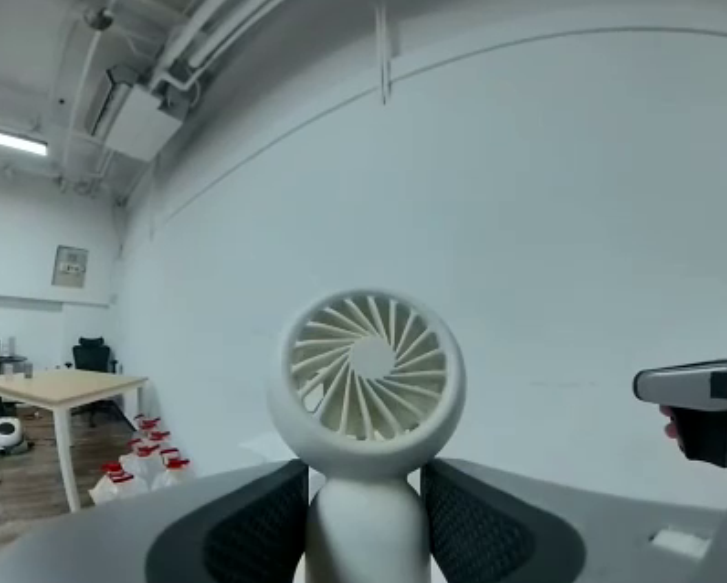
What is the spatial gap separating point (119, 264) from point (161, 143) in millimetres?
2347

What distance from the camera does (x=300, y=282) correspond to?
109.5cm

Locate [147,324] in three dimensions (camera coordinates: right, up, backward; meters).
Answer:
(-2.076, -0.277, -2.254)

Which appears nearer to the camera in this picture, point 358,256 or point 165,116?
point 358,256

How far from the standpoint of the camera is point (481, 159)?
2.468 feet

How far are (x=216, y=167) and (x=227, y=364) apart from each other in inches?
54.33

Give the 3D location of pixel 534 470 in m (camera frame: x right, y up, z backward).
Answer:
(0.436, -0.449, -0.548)

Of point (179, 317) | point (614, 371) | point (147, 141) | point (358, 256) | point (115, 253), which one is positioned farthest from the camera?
point (115, 253)

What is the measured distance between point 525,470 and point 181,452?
2.178 m

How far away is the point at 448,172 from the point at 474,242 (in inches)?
9.61

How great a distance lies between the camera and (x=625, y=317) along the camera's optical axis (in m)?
0.497

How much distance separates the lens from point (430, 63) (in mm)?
896

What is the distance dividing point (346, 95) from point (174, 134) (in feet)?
8.753

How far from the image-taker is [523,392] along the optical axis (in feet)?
1.984

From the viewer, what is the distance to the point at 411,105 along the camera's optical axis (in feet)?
3.012

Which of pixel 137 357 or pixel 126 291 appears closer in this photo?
pixel 137 357

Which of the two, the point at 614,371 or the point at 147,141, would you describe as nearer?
the point at 614,371

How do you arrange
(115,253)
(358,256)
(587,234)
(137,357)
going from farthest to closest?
1. (115,253)
2. (137,357)
3. (358,256)
4. (587,234)

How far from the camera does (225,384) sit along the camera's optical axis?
4.361 feet

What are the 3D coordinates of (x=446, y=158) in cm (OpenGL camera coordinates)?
(25.8, 42.4, -81.6)

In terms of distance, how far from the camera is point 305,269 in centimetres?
108.6

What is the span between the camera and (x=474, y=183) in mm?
756

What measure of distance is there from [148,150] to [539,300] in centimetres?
336.7
